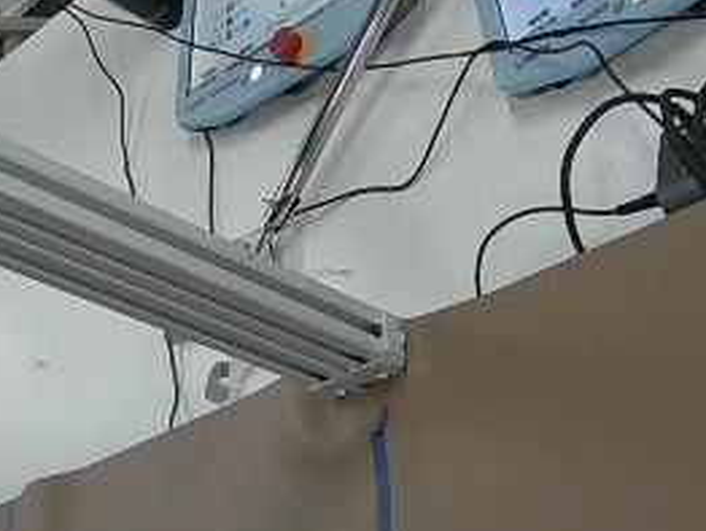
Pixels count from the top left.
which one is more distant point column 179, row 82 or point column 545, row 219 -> point column 179, row 82
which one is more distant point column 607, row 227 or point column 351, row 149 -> point column 351, row 149
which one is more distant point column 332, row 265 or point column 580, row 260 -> point column 332, row 265
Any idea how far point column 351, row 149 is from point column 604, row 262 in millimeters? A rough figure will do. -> 386 mm
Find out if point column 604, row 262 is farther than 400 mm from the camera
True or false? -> true
